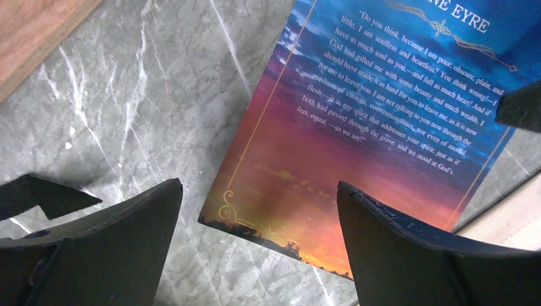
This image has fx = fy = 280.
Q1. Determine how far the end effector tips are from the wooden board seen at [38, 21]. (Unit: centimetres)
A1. 15.6 cm.

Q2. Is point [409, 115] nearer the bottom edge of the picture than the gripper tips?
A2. No.

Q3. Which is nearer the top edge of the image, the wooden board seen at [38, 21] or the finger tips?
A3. The wooden board seen at [38, 21].

